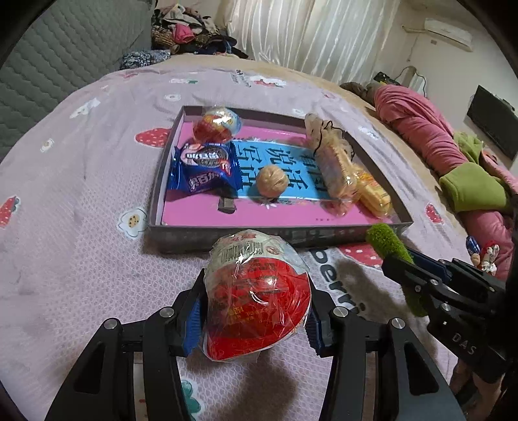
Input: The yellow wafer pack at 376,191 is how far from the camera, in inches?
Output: 8.9 inches.
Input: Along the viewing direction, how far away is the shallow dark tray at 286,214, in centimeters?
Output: Close to 20.4 centimeters.
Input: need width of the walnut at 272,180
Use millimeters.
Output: I'd estimate 35 millimeters.
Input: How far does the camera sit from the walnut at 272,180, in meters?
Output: 0.192 meters, roughly.
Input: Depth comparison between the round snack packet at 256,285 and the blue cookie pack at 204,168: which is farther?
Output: I'd go with the blue cookie pack.
